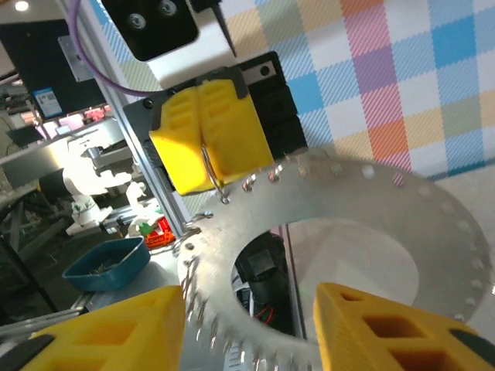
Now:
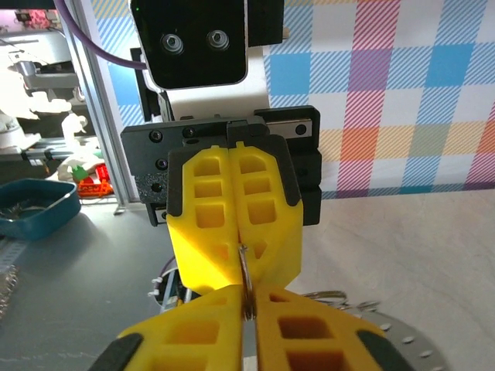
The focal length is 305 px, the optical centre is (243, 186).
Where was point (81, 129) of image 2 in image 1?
[142, 193]
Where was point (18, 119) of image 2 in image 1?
[92, 197]
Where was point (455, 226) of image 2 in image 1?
out of view
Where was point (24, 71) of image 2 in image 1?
[91, 155]
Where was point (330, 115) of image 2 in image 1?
[350, 120]
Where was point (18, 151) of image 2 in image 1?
[97, 224]
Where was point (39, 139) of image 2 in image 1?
[111, 211]
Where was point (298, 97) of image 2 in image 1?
[315, 112]
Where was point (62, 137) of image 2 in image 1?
[128, 204]
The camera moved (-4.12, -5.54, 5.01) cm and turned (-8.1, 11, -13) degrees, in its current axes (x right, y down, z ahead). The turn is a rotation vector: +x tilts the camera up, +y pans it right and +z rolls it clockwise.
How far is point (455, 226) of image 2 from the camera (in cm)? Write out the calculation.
Same point in image 1: out of view, so can't triangulate
Depth by eye ≈ 64.1 cm
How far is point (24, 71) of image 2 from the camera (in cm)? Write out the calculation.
Same point in image 1: (91, 155)
Lens distortion: small
Without the rotation = (91, 155) rotated by (8.1, -11, 13) degrees = (21, 57)
Parallax in y = 57 - 71 = -14 px
Pixels from centre = 57 - 186 = -129 px
Depth = (focal length × move down - pixels from centre × move ahead) / parallax = (305 × (-5.54) - (-129) × 5.01) / (-14) = (-1689.7 - (-646.29)) / (-14) = -1043.41 / (-14) = 74.5 cm
